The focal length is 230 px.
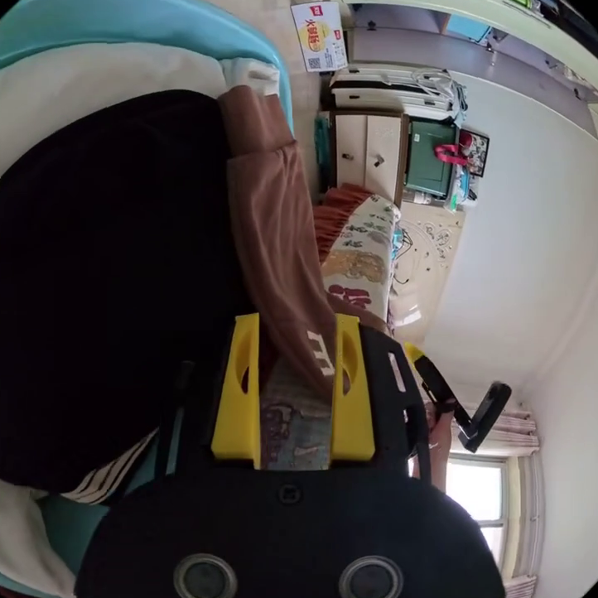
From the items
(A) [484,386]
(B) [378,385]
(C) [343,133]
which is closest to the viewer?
(B) [378,385]

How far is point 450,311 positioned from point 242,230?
6.473 ft

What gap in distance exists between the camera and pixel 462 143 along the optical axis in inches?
38.49

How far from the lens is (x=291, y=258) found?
0.863 ft

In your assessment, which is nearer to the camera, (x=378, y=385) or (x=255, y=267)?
(x=378, y=385)

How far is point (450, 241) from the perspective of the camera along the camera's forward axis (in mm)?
1443

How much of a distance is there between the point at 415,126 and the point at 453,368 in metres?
1.976

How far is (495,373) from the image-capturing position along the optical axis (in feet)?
5.427

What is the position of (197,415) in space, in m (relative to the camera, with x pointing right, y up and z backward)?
(-0.034, -0.039, -0.067)

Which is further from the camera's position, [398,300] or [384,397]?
[398,300]

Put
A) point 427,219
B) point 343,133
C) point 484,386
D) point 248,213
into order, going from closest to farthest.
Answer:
point 248,213, point 343,133, point 427,219, point 484,386

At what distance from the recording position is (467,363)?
1755 millimetres

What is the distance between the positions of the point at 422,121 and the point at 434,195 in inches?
18.21

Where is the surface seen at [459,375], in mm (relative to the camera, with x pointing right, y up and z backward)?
(1526, -707, -1828)

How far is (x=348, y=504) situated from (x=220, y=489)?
0.031 m

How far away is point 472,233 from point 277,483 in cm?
188.4

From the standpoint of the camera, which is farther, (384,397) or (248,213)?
(248,213)

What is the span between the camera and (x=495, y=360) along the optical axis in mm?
1619

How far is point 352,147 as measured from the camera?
41.54 inches

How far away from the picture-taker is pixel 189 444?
0.058m

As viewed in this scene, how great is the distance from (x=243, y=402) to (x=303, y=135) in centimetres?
123.1

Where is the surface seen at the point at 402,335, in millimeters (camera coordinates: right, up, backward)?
(916, -311, -1913)

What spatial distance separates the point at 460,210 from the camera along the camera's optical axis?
1.321 m
